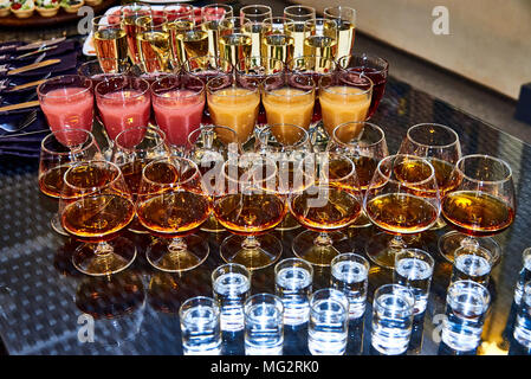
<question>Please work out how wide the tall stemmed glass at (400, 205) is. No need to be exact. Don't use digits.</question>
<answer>Eight centimetres.</answer>
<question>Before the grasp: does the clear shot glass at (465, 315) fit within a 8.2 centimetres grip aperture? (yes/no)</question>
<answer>Yes.</answer>
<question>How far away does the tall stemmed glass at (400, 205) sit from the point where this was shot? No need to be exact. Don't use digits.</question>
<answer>One hundred eight centimetres.</answer>
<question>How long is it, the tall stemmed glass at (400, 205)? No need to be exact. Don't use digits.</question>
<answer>Twelve centimetres.</answer>
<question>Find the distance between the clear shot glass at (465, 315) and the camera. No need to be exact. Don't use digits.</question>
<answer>Ninety-nine centimetres.</answer>
